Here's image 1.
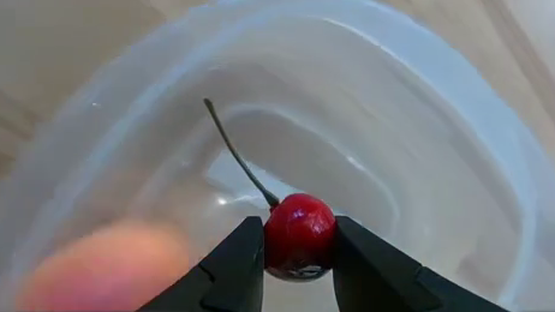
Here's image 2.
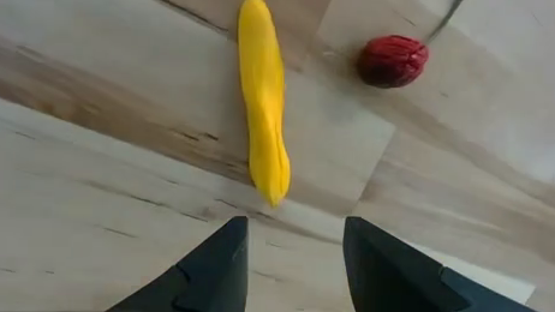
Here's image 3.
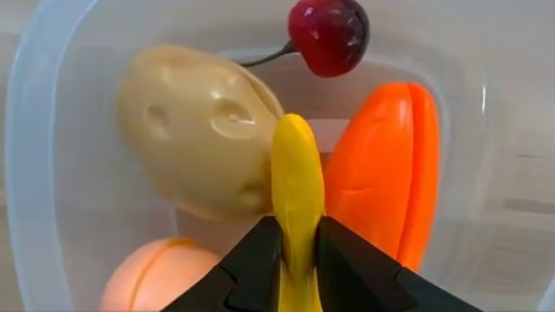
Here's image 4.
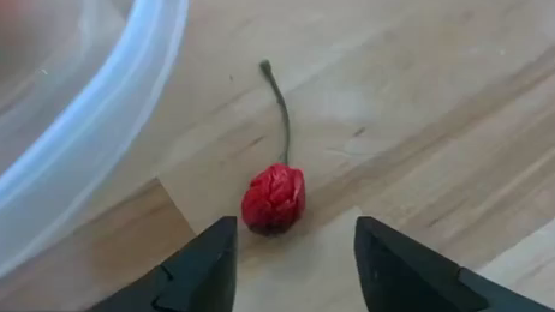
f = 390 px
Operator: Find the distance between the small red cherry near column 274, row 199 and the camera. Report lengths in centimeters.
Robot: 11.7
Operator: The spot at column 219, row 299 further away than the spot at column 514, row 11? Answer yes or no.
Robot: no
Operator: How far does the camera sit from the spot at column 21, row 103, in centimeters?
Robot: 12.0
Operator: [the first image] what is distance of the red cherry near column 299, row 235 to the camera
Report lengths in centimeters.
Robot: 9.6
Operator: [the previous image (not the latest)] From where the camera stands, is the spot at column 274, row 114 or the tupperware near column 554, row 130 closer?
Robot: spot at column 274, row 114
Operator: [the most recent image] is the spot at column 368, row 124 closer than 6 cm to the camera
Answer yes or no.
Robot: no
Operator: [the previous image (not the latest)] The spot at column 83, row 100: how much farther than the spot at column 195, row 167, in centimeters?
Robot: 3.9
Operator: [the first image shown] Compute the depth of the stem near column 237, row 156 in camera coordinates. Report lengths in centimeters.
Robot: 14.6
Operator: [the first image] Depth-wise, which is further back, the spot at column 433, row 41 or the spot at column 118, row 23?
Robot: spot at column 433, row 41
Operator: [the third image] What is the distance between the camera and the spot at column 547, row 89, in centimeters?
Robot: 15.2
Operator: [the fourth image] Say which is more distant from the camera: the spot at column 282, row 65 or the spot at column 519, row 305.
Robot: spot at column 282, row 65
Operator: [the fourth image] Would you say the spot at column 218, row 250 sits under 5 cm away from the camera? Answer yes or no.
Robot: no
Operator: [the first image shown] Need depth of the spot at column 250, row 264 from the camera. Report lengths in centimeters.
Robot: 7.4
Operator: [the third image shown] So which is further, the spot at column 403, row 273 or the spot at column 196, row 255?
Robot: spot at column 196, row 255
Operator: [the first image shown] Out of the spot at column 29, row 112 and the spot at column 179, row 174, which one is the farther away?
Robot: spot at column 179, row 174
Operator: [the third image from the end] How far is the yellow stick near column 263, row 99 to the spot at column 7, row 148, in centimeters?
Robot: 8.1
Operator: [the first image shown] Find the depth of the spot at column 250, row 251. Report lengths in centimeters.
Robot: 8.0
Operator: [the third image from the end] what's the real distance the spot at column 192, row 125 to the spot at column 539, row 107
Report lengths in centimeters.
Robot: 16.5
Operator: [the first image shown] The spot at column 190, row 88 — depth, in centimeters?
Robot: 13.3
